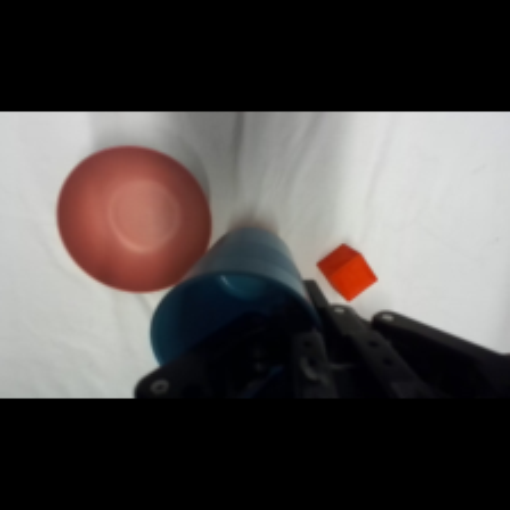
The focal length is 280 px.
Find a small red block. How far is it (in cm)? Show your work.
Pixel: (347, 267)
Edge pixels: (333, 251), (361, 290)
Size in pixels = √((361 − 333)² + (290 − 251)²) = 48 px
True size ≈ 7.1 cm
Distance = focal length × true size ÷ size in pixels = 280 × 7.1 ÷ 48 = 41.4 cm
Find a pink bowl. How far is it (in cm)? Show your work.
Pixel: (130, 219)
Edge pixels: (83, 268), (183, 168)
Size in pixels = √((183 − 83)² + (268 − 168)²) = 141 px
True size ≈ 17.1 cm
Distance = focal length × true size ÷ size in pixels = 280 × 17.1 ÷ 141 = 34.0 cm
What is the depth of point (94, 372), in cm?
43.8
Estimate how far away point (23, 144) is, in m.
0.332
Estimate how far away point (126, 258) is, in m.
0.379
